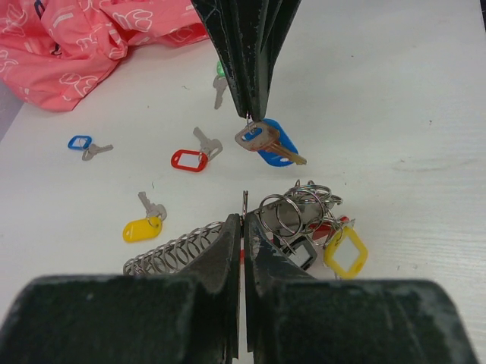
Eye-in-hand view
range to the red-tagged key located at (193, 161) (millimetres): 309
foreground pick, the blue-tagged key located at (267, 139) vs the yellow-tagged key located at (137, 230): blue-tagged key
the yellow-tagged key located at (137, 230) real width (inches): 0.8
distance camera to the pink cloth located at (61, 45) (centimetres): 47.6
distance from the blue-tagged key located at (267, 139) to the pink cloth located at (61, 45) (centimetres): 47.9
